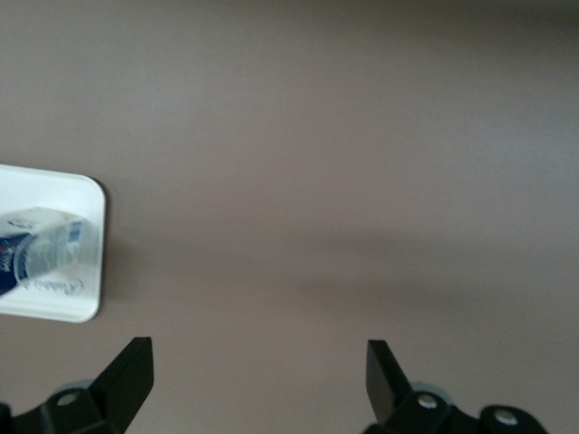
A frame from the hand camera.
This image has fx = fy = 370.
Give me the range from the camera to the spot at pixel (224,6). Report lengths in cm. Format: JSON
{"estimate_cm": 48.9}
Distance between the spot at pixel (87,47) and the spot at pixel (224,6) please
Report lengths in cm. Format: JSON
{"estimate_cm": 19.8}
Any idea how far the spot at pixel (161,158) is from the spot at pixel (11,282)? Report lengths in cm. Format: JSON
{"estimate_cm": 23.4}
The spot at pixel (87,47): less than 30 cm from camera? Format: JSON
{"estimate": false}
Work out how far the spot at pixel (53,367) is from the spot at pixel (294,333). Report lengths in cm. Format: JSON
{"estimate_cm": 38.2}
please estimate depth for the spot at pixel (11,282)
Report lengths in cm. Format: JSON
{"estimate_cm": 40.7}
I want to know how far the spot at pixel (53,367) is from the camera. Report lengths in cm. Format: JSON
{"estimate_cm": 56.4}
